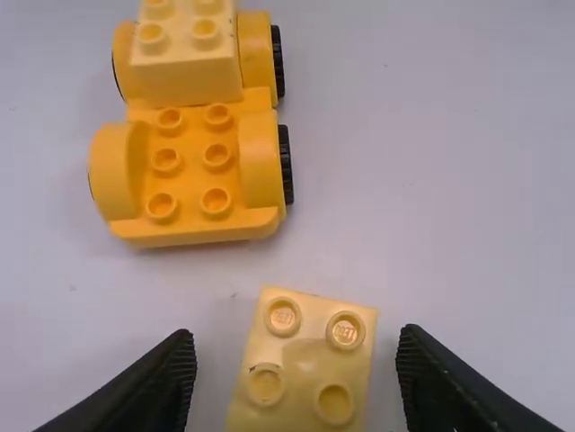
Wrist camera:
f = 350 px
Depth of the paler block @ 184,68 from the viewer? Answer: That's 10.8 cm.
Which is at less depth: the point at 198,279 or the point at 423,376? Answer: The point at 423,376 is closest.
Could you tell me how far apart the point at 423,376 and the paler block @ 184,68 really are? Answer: I'd say 10.7 cm.
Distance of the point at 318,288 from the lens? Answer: The camera is 11.5 cm from the point at 318,288.
